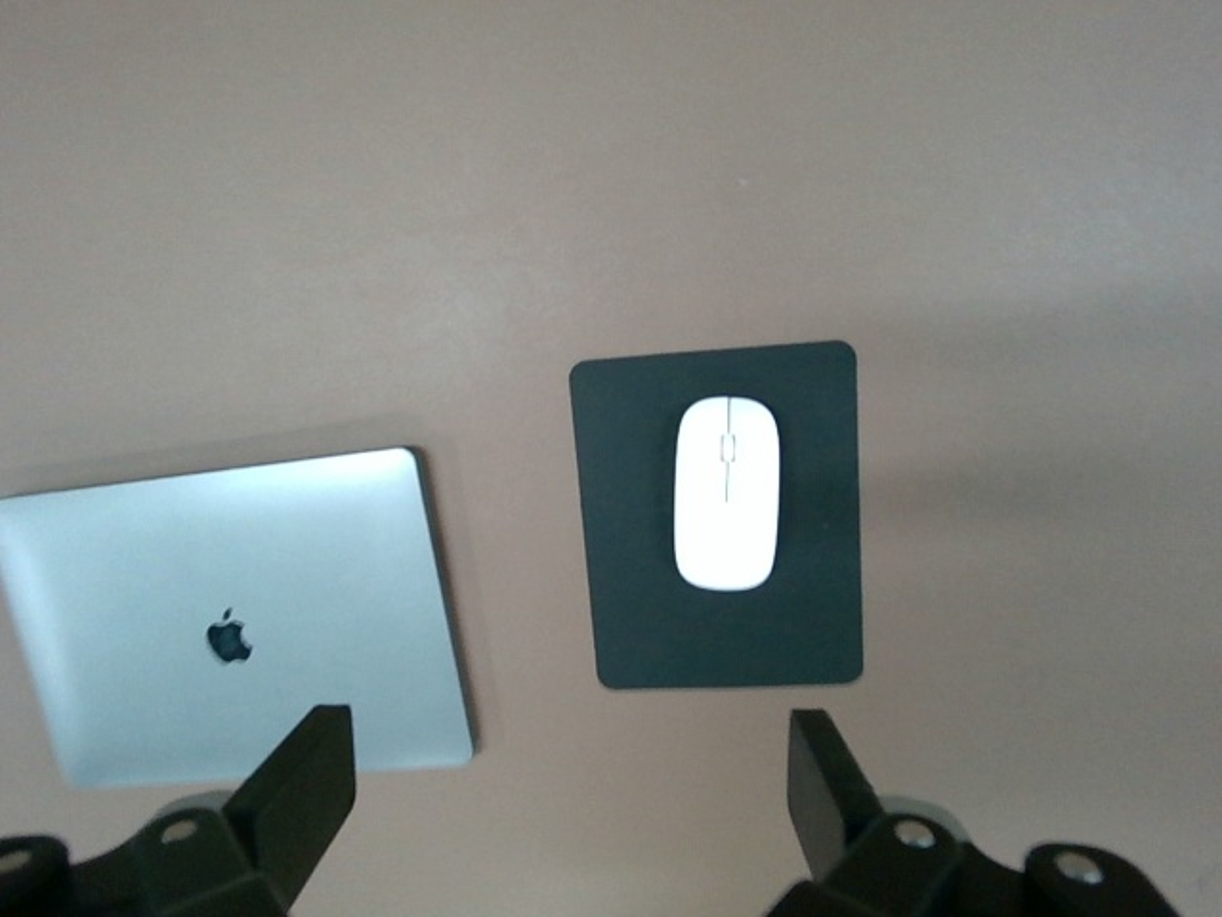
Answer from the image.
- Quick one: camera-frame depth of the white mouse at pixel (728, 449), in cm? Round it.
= 41
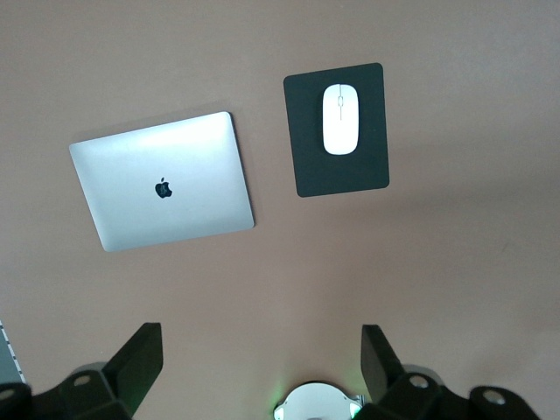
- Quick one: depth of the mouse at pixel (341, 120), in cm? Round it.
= 55
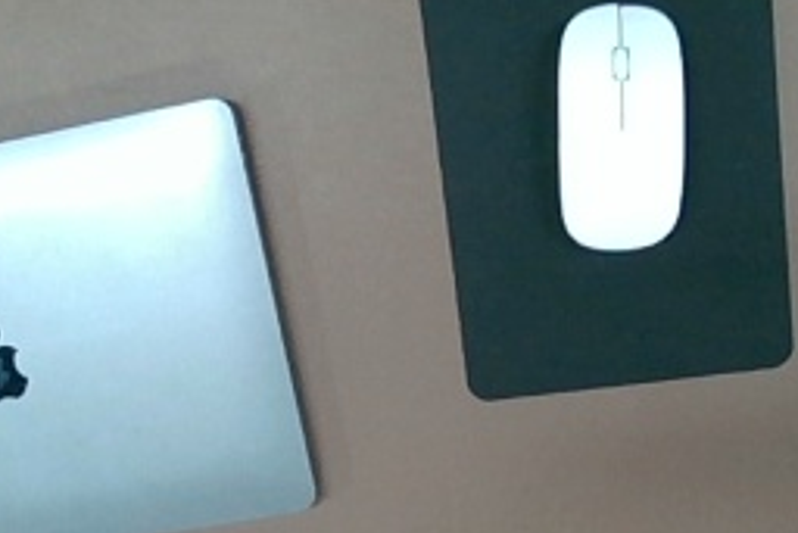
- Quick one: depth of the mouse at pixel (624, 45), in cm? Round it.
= 56
